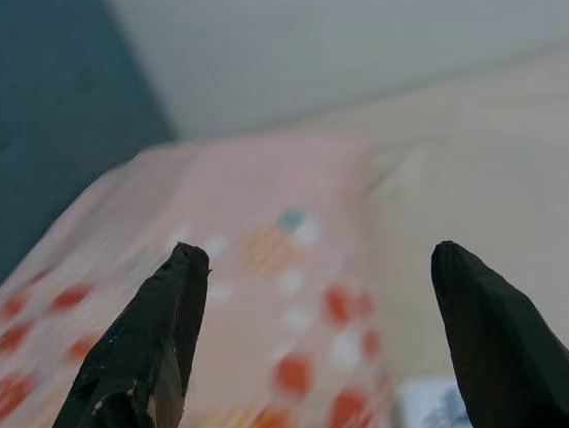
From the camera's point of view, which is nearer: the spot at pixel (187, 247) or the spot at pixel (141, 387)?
spot at pixel (141, 387)

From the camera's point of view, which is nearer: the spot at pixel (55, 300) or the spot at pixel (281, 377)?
spot at pixel (281, 377)

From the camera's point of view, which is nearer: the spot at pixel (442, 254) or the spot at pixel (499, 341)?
spot at pixel (499, 341)

